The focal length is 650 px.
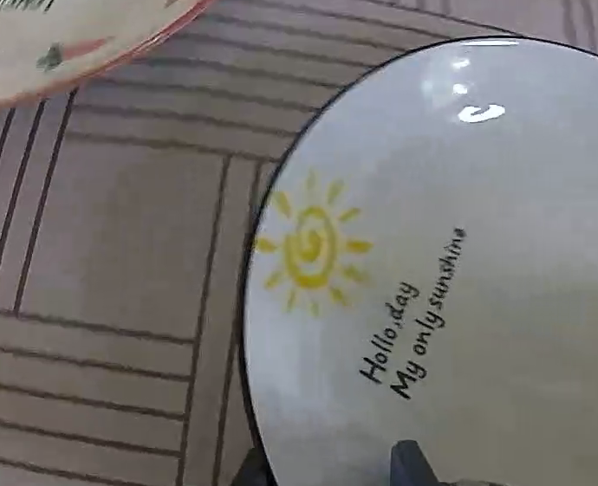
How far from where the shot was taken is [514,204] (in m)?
0.198

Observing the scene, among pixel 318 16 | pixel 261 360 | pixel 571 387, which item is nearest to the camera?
pixel 261 360

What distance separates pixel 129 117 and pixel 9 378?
9.2cm

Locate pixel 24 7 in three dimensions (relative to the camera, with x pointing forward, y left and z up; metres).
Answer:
(0.216, 0.103, 0.091)

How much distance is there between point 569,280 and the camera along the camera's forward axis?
19.6 centimetres

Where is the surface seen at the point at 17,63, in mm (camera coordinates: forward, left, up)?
(207, 99, 65)

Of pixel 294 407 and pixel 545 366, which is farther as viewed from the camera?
pixel 545 366

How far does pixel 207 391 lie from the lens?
180 mm

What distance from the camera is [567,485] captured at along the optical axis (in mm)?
167

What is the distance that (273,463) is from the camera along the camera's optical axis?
5.54 inches

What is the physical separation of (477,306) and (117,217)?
0.113m

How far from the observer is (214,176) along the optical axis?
0.666 ft

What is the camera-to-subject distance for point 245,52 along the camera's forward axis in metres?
0.220

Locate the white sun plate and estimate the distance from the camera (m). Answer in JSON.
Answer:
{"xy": [539, 314], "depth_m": 0.190}

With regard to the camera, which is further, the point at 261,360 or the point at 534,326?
the point at 534,326

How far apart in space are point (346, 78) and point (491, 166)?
61mm

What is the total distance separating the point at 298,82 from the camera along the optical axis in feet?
0.717

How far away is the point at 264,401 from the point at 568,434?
0.094m
